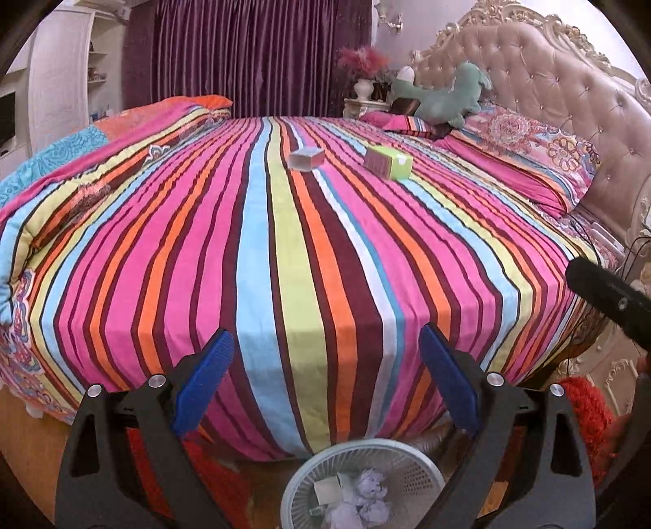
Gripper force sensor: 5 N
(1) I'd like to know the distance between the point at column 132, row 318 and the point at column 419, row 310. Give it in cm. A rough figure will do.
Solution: Straight line: 25 centimeters.
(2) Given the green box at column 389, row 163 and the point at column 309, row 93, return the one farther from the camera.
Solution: The point at column 309, row 93, by depth.
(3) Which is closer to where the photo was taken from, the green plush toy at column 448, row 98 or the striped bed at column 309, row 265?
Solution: Looks like the striped bed.
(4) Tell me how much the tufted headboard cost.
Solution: Can't tell from the photo.
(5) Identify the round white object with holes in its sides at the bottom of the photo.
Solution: It is a waste basket with some trash inside.
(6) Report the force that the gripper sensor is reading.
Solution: The gripper force sensor reads 5 N.
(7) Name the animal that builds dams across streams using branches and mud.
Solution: The beaver.
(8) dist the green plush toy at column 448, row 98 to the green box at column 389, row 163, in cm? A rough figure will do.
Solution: 89 centimeters or so.
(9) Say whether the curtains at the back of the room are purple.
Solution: Yes, the curtains are a dark purple.
